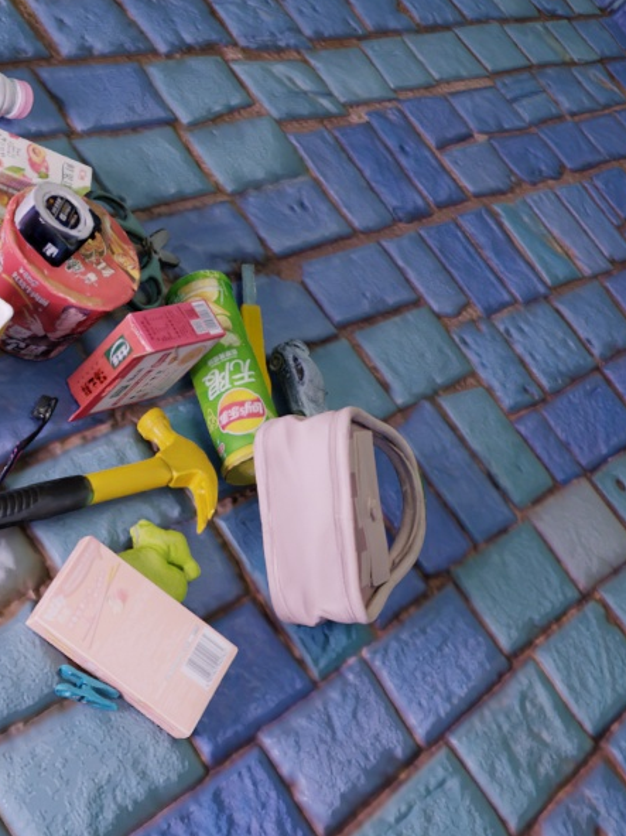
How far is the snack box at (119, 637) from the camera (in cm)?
103.6
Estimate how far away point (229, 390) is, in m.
1.24
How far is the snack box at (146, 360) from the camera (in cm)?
118.3
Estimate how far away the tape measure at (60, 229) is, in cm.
112.0
